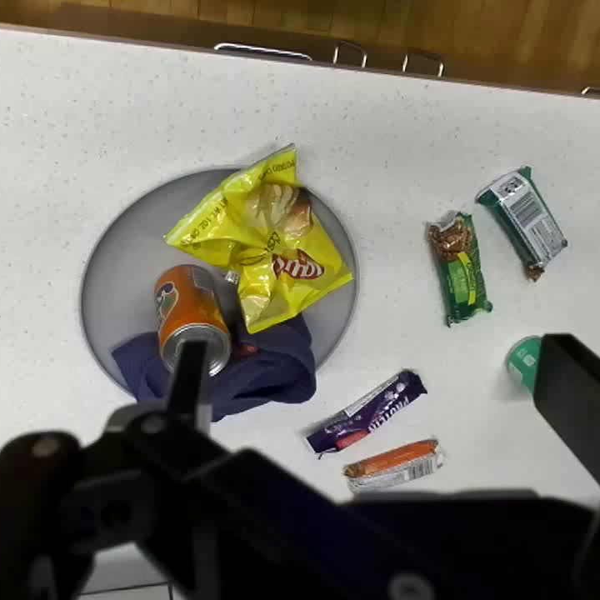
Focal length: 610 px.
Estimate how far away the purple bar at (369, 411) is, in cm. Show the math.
True size ≈ 14.7 cm
Edge pixels: (312, 448), (420, 380)
Size in pixels = √((420 - 312)² + (448 - 380)²) = 128 px
Depth = focal length × true size / size in pixels = 610 × 14.7 / 128 = 70.1 cm
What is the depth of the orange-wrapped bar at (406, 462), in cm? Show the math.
True size ≈ 12.7 cm
Edge pixels: (346, 483), (439, 452)
Size in pixels = √((439 - 346)² + (483 - 452)²) = 98 px
Depth = focal length × true size / size in pixels = 610 × 12.7 / 98 = 79.1 cm
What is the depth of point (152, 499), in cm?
10.8
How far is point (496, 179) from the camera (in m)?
0.594
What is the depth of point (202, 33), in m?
1.264
